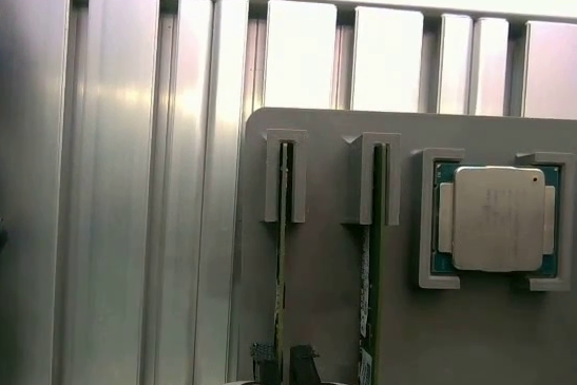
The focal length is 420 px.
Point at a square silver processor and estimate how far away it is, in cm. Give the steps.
Pixel: (500, 200)
Opposite edges: (498, 167), (498, 271)
Apparent span = 271 - 167 = 104 px
True span: about 4.3 cm
Distance from the camera = focal length * true span / apparent span = 420 * 4.3 / 104 = 17.4 cm
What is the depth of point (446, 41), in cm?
18.9
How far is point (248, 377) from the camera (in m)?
0.18
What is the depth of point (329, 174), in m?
0.18
